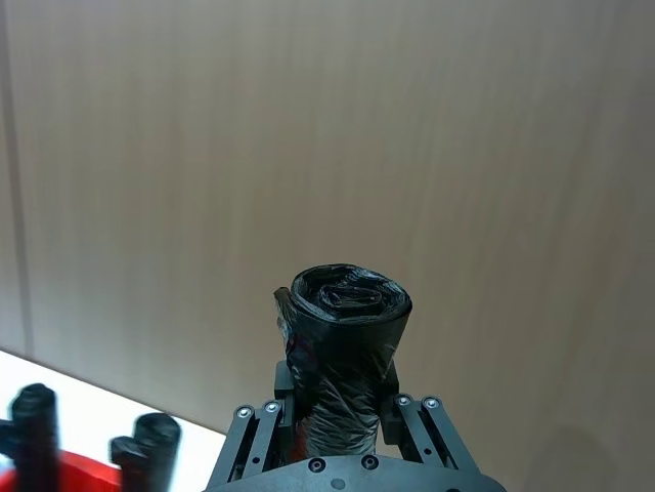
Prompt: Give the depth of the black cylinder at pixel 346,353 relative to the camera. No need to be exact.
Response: 13 centimeters

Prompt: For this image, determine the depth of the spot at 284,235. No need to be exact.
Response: 46 centimeters

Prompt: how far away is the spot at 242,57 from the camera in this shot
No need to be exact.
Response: 42 centimeters

